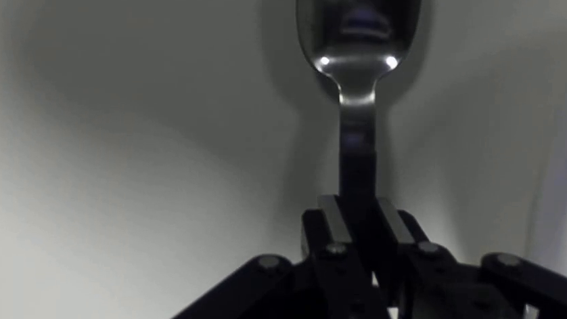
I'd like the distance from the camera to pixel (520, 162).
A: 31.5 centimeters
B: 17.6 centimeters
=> B: 17.6 centimeters
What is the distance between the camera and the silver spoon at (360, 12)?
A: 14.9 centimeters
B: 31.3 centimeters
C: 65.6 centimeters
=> A: 14.9 centimeters
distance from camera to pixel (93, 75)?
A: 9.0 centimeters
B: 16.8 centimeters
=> B: 16.8 centimeters
